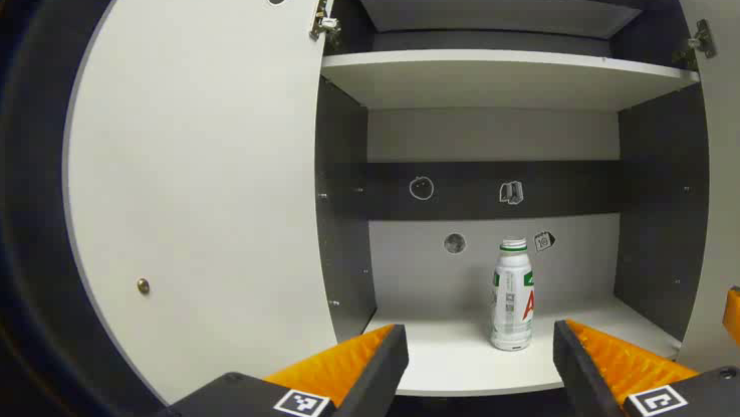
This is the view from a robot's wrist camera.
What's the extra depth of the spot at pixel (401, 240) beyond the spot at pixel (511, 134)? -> The gap is 7.9 cm.
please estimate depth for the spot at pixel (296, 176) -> Maybe 30.5 cm.
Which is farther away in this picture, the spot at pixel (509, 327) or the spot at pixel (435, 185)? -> Looks like the spot at pixel (435, 185).
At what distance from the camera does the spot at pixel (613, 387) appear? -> The depth is 6.7 cm.
